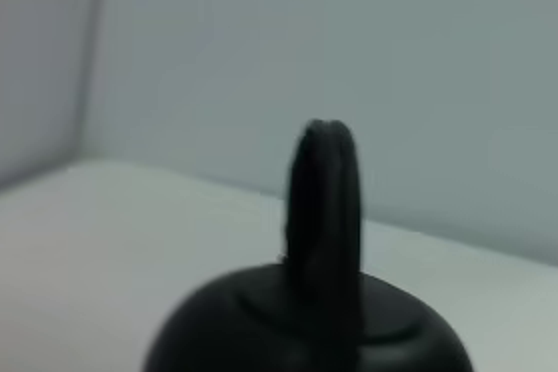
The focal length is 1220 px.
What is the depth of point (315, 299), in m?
0.45
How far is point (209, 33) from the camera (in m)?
0.92
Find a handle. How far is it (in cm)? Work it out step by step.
Pixel: (327, 211)
Edge pixels: (321, 120), (324, 346)
Size in pixels = √((324 − 321)² + (346 − 120)²) = 226 px
Physical size ≈ 8.3 cm
Depth = focal length × physical size ÷ size in pixels = 1220 × 8.3 ÷ 226 = 44.8 cm
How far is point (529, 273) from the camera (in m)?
0.84
